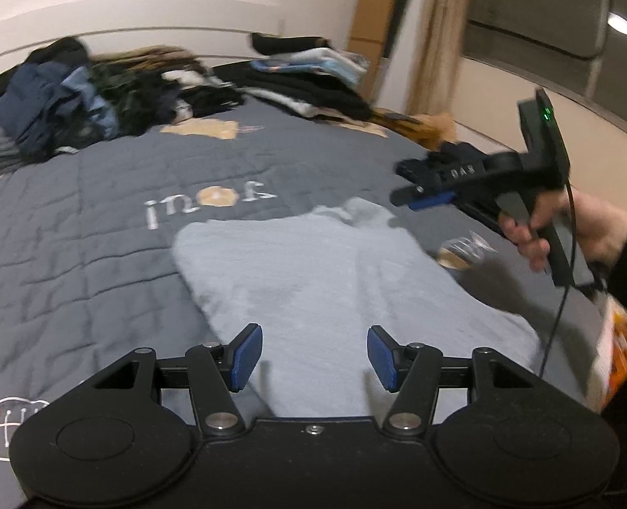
Input: Find out if the point at (139, 460) is farther than 1 inch from the camera
A) Yes
B) No
Output: A)
Input: I want the depth gap: how far behind the point at (259, 131) is the point at (370, 98)?
A) 44.0 inches
B) 23.5 inches
C) 153.9 inches
D) 82.3 inches
Output: A)
Input: how much farther is the point at (413, 70) compared to the point at (236, 174)
A) 39.5 inches
B) 87.1 inches
C) 58.6 inches
Output: A)
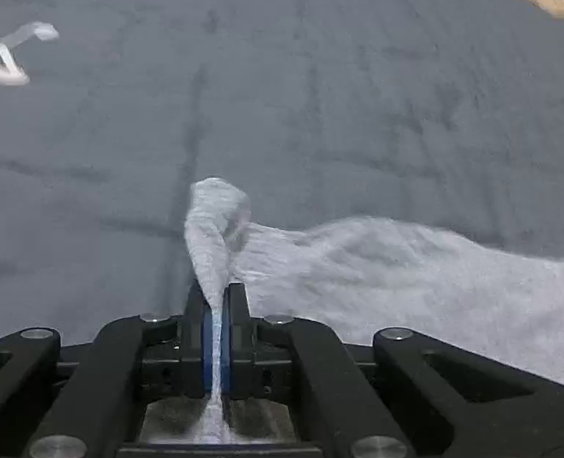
Input: Find out if the point at (300, 72) is farther than 26 inches from the camera
A) No
B) Yes
Output: A)
Input: how much farther is the point at (320, 124) compared to the point at (561, 278)
A) 3.7 inches
B) 1.0 inches
C) 2.4 inches
D) 1.5 inches
Output: C)
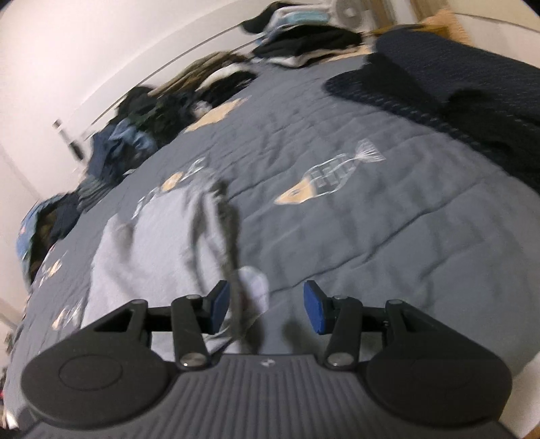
Input: Find out if the point at (197, 224) is farther than 20 inches from the camera
A) Yes
B) No
Output: B)
Input: how much farther is the point at (225, 171) compared to the point at (441, 127)
A) 7.2 inches
B) 4.8 inches
C) 10.9 inches
D) 3.1 inches
Output: A)
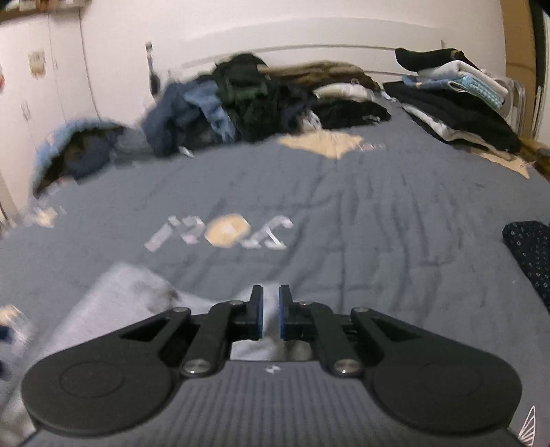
Input: Find out if the point at (128, 224) is farther than 34 inches from the camera
A) No
B) Yes
Output: A)
Input: how much farther is the point at (220, 56) compared to the point at (261, 14)
A) 7.9 inches
B) 17.3 inches
Output: A)
